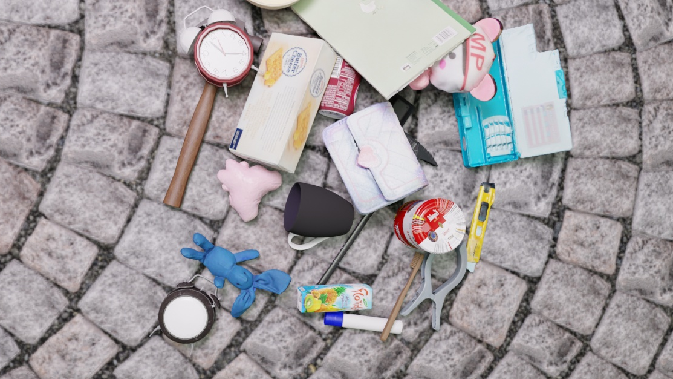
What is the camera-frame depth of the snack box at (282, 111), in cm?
88.8
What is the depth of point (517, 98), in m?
0.930
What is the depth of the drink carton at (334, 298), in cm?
93.1
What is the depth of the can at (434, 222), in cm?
91.4
